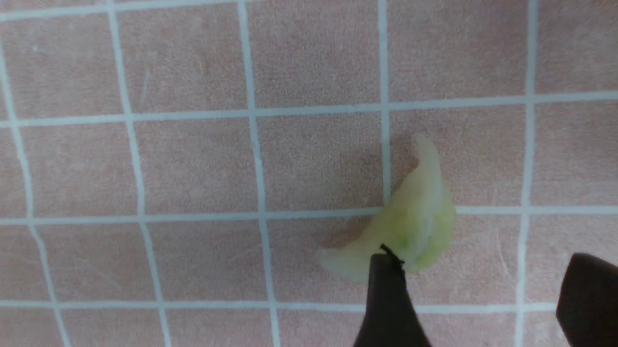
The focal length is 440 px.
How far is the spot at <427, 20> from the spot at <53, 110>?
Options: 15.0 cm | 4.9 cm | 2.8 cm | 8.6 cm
15.0 cm

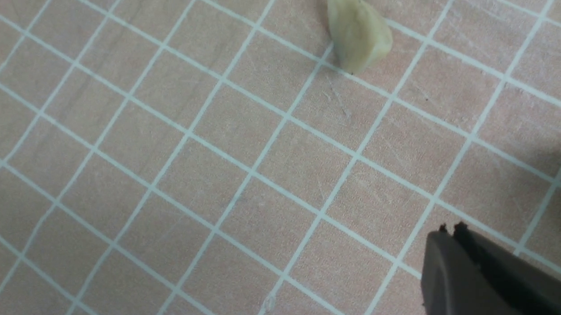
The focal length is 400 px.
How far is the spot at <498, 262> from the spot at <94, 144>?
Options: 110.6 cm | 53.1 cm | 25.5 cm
25.5 cm

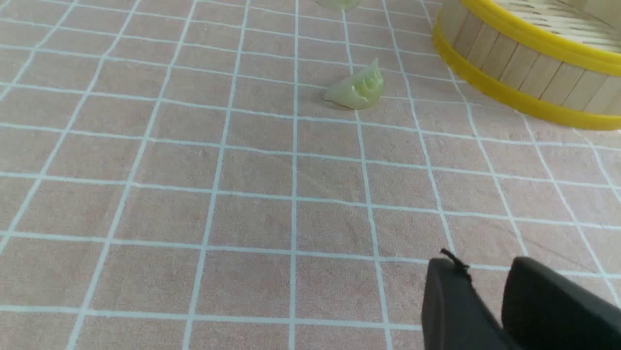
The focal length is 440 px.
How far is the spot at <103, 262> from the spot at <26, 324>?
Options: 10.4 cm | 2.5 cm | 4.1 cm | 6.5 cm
4.1 cm

